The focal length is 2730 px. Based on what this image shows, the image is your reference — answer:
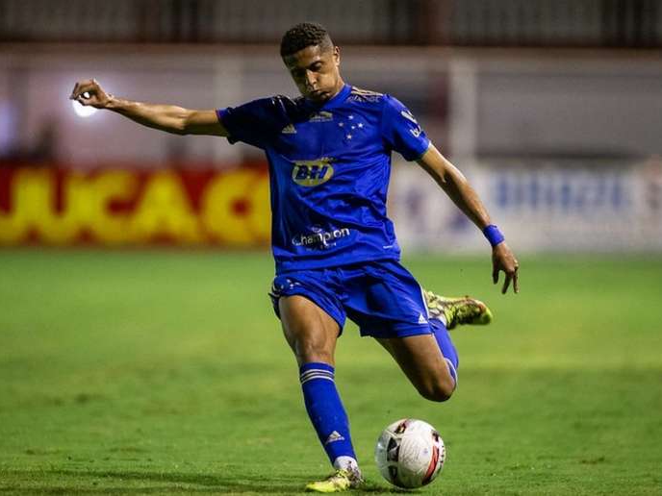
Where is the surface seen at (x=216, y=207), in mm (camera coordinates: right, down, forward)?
(-2124, -762, 50819)

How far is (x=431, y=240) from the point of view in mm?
50151

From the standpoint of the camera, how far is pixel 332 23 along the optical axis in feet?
199

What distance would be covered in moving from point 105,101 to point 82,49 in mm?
42712

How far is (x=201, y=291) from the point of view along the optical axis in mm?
37036

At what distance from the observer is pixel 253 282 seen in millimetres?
40285

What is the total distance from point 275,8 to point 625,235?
1321 centimetres

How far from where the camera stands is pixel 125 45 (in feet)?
186

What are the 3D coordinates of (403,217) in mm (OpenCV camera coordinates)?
(1347, -562, 50559)

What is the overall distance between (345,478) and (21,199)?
125 feet

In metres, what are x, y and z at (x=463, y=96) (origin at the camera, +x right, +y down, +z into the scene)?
(2.99, -3.43, 61.68)

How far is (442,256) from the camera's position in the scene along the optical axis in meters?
49.1

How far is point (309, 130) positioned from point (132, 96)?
164ft

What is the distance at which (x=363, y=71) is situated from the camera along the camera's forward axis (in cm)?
6656

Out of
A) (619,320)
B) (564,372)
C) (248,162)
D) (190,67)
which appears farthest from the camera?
(190,67)

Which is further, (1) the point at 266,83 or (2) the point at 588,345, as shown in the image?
(1) the point at 266,83

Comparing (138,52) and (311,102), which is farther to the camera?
(138,52)

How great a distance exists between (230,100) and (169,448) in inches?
1785

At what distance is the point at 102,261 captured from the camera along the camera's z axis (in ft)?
152

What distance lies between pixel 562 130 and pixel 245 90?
820cm

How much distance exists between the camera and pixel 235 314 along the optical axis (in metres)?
32.1

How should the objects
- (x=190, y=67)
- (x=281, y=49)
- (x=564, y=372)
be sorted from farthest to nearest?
(x=190, y=67) → (x=564, y=372) → (x=281, y=49)

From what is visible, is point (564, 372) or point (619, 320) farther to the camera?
point (619, 320)
